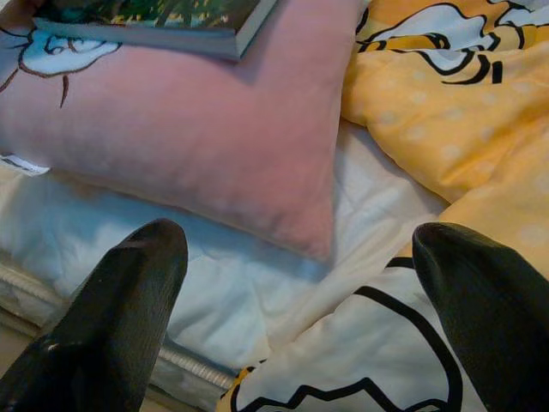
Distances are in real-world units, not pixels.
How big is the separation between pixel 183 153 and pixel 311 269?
0.378 ft

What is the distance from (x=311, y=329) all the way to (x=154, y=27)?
0.194m

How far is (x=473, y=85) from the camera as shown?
25.3 centimetres

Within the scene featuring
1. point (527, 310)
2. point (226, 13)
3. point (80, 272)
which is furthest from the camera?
point (80, 272)

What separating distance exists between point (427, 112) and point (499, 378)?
20.9 centimetres

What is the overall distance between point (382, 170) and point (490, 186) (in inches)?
3.53

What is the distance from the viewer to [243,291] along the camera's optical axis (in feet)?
0.811

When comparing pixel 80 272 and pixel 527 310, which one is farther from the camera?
pixel 80 272

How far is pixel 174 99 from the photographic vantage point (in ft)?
0.647

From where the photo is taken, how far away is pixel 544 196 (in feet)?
0.546

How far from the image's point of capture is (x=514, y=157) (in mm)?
188

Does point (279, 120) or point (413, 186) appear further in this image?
point (413, 186)

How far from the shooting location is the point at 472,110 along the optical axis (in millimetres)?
236

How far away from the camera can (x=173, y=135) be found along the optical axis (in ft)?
0.652

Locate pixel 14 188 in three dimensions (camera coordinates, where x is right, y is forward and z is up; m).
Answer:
(-0.233, 0.319, 0.014)

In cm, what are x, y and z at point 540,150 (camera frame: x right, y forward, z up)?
(14.0, 18.1, 2.7)

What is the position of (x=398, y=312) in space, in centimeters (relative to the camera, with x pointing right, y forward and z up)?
(6.3, 17.4, -5.5)

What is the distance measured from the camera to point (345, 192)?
26.0 cm

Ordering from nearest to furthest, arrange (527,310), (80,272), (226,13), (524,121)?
(527,310), (226,13), (524,121), (80,272)

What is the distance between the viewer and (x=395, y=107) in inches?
10.05

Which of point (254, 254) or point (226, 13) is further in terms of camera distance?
point (254, 254)

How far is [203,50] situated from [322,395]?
0.203m

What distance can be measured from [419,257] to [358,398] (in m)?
0.121
